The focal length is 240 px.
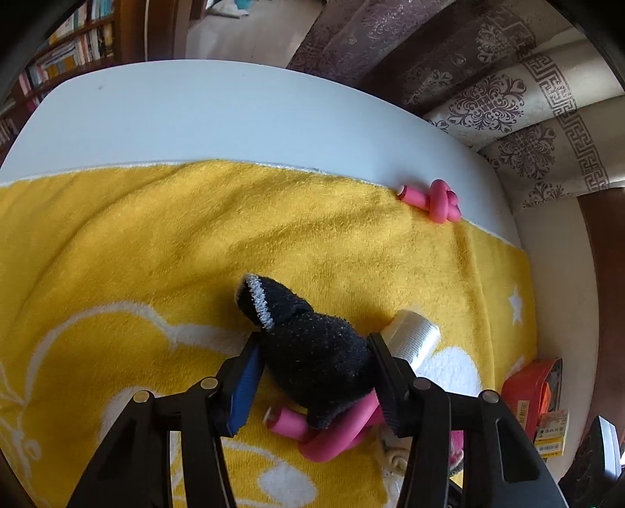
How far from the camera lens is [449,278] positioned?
0.686 feet

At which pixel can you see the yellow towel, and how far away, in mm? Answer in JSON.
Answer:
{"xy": [156, 254], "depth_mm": 121}

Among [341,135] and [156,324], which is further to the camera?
[341,135]

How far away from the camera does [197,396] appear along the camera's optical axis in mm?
67

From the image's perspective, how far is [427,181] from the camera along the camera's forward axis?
24.1 centimetres

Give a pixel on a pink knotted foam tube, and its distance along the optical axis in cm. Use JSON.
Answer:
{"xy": [332, 434], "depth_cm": 10.3}

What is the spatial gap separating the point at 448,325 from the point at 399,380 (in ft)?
0.489

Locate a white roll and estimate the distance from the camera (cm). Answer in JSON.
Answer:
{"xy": [414, 336], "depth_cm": 12.7}

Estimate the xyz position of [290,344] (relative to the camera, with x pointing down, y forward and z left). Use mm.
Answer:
(30, 100, 11)

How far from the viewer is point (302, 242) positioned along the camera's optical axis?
15.9 cm

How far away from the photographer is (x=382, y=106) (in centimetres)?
25.8

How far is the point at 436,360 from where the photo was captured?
18.2cm

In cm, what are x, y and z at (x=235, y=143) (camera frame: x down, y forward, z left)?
(-10.4, 16.2, 6.4)

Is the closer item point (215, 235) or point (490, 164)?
point (215, 235)

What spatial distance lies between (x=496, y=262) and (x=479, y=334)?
11.9 cm

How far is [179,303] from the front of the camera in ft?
0.394

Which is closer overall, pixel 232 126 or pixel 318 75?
pixel 232 126

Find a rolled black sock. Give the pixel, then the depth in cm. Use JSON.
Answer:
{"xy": [297, 324], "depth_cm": 10.5}

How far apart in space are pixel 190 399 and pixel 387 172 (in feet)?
0.782

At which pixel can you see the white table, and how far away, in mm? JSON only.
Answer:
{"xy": [195, 117], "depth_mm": 154}

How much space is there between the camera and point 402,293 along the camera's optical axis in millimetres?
182

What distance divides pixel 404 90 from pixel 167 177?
38.5cm
